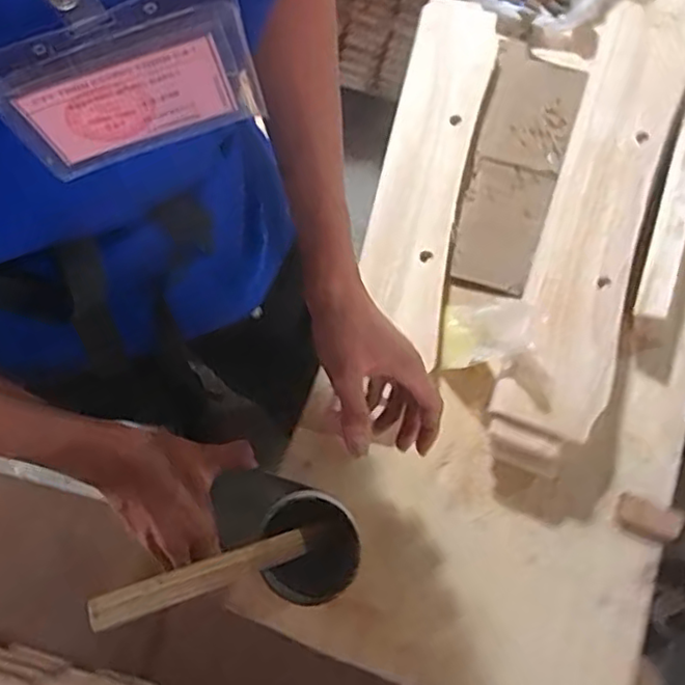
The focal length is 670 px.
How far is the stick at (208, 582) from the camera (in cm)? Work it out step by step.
Edge pixels: (88, 619), (305, 539)
Real span ≈ 17.0 cm
Apparent span = √((305 − 88)² + (619 − 539)²) = 231 px
Depth = focal length × real span ÷ apparent span = 670 × 17.0 ÷ 231 = 49.3 cm
